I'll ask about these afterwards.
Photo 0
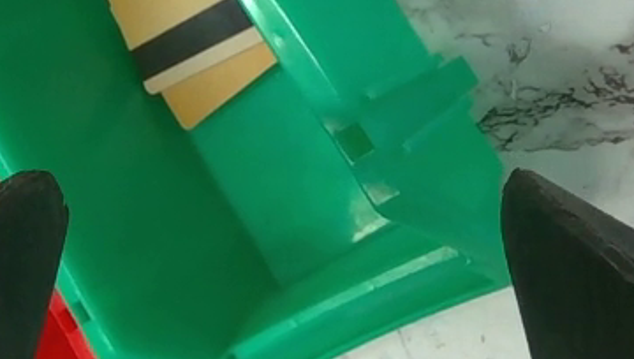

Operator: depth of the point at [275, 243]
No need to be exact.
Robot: Approx. 0.28 m.
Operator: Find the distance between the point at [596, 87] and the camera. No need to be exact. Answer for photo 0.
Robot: Approx. 0.22 m.
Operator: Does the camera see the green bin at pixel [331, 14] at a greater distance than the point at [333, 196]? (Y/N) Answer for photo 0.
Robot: N.
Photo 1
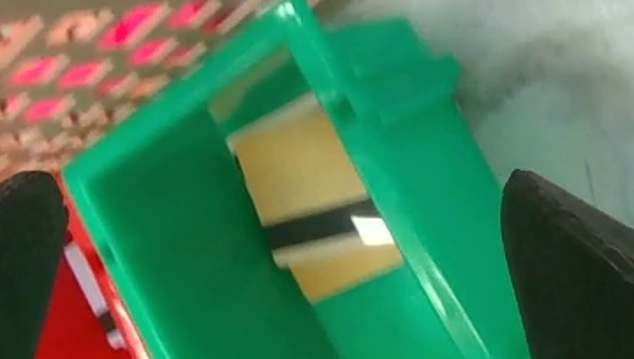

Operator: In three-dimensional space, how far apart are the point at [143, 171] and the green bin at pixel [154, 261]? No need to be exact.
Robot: Approx. 0.03 m.
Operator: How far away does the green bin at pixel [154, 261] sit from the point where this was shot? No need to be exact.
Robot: Approx. 0.27 m.
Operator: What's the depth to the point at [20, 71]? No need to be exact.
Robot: Approx. 0.19 m.
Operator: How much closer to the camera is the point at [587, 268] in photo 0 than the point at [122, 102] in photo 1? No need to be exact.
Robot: 0.14 m.
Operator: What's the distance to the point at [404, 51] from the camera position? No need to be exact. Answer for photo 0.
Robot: Approx. 0.21 m.
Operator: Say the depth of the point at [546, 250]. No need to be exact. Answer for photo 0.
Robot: Approx. 0.12 m.
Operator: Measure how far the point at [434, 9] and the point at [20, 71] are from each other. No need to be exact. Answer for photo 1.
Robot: Approx. 0.14 m.
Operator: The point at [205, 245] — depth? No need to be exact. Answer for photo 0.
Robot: Approx. 0.26 m.
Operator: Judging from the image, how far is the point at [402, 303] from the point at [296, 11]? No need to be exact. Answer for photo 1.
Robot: Approx. 0.14 m.
